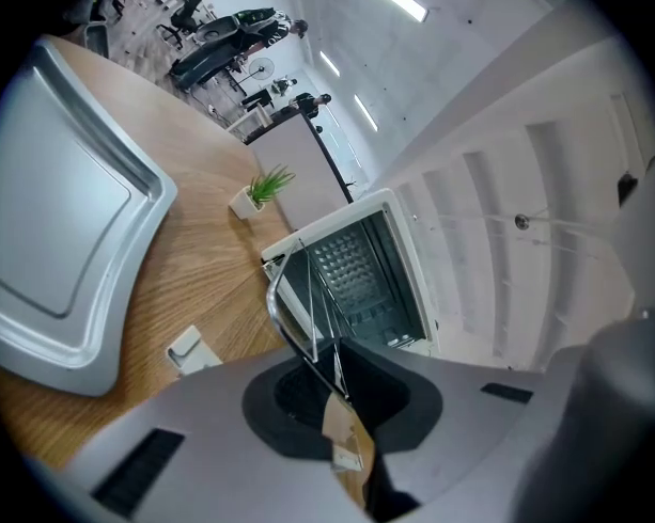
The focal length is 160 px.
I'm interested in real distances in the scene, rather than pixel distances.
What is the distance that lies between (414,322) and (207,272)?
0.433 meters

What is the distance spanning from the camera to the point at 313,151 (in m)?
0.516

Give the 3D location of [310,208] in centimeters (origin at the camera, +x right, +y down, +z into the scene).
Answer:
(-6.2, -19.1, 56.5)

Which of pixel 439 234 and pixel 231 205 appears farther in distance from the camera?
pixel 439 234

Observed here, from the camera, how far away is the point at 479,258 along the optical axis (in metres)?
2.812

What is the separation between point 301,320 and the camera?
0.947 ft

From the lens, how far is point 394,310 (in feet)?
1.536

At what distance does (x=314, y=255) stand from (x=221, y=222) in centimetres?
32.0

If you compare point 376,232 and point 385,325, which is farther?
point 385,325

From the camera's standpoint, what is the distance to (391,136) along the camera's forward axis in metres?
3.340

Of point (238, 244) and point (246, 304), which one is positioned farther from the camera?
point (238, 244)

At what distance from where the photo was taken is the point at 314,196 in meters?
0.555

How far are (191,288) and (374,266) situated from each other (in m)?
0.480

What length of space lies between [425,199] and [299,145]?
14.361 ft

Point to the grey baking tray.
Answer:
(63, 202)

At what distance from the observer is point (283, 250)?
269mm

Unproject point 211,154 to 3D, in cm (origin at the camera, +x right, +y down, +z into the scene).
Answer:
(-24.7, -22.5, 26.2)

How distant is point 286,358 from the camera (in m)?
0.077
